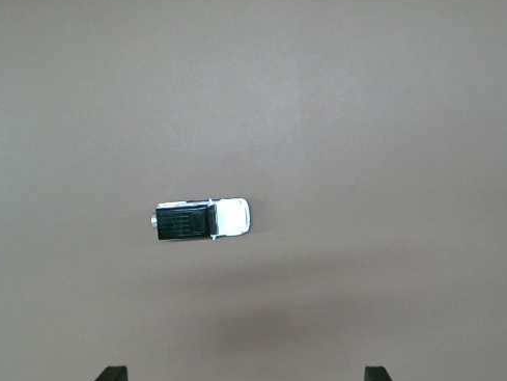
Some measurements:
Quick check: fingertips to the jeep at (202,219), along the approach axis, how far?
38.0 centimeters

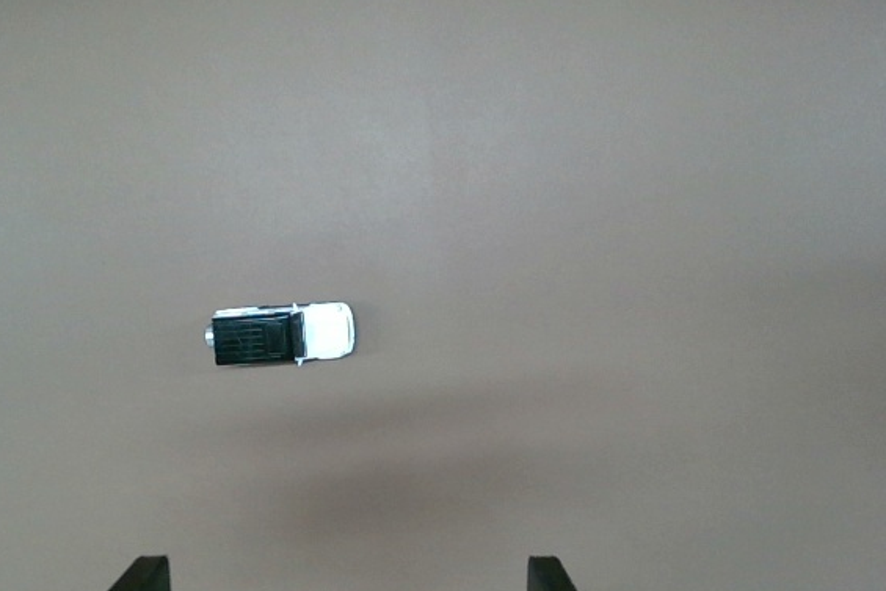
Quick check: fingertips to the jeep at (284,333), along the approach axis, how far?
38.0 centimeters

